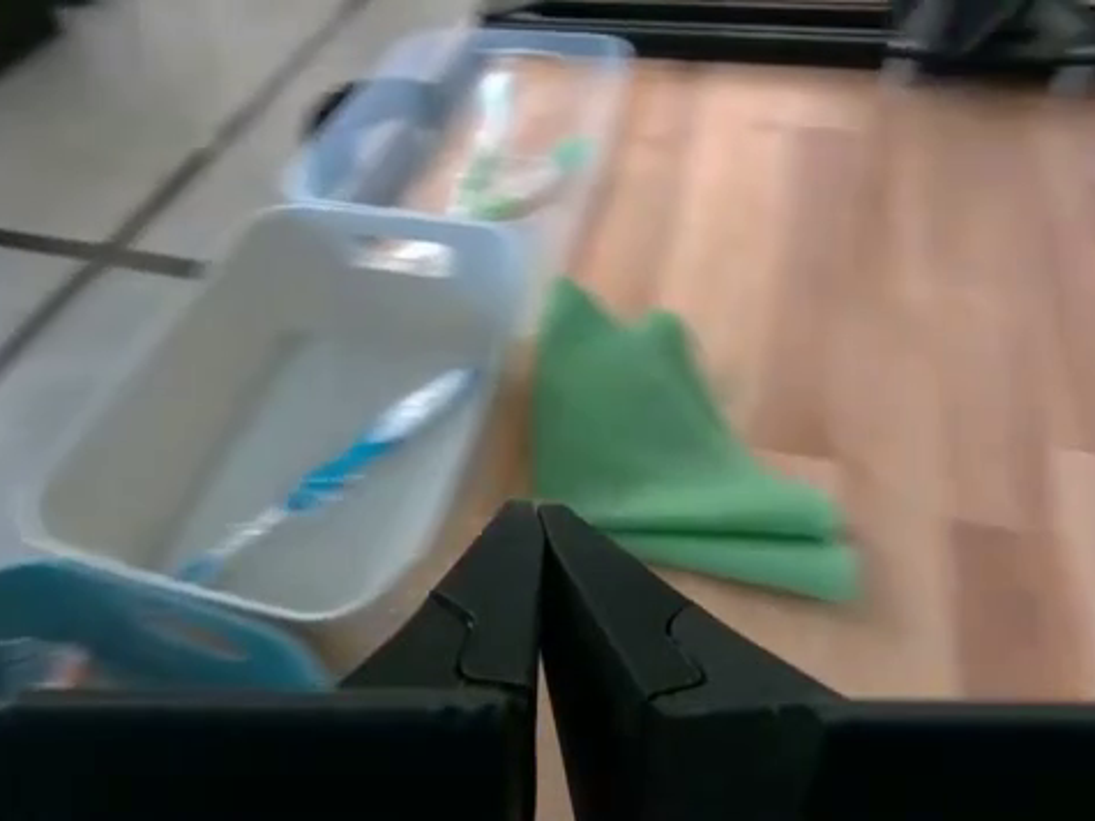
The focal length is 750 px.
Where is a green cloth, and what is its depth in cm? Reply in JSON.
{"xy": [683, 462], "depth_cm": 32.6}
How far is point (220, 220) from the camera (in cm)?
212.2
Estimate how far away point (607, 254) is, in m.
0.440
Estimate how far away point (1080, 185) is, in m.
0.435
